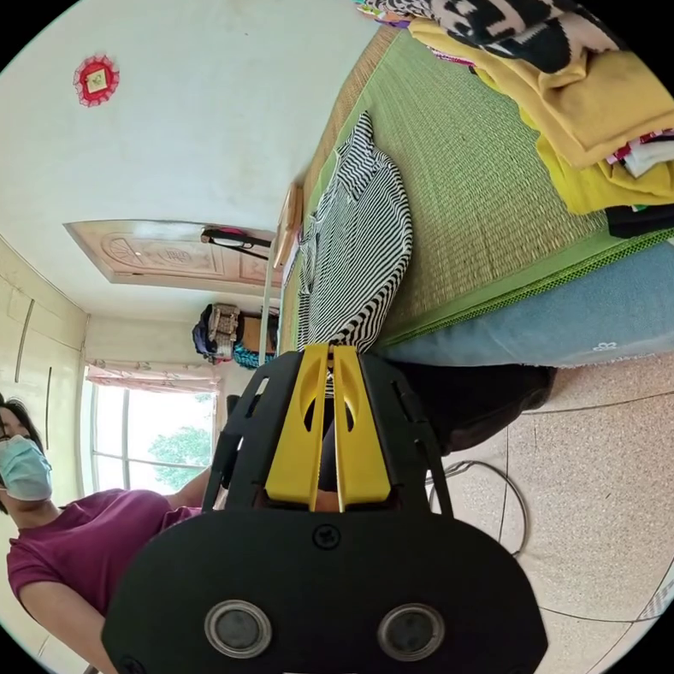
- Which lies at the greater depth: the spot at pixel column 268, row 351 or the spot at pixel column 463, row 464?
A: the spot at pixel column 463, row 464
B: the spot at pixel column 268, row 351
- B
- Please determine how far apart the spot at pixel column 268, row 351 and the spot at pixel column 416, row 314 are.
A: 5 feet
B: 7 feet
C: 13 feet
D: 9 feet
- D
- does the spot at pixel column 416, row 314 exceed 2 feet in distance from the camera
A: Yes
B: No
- B
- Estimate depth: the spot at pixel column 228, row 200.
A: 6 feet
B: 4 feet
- B
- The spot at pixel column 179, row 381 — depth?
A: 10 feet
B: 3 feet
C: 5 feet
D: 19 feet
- A
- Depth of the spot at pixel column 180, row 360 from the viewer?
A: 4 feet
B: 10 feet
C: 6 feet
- B
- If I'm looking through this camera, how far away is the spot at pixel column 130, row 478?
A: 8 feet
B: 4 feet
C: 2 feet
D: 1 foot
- A
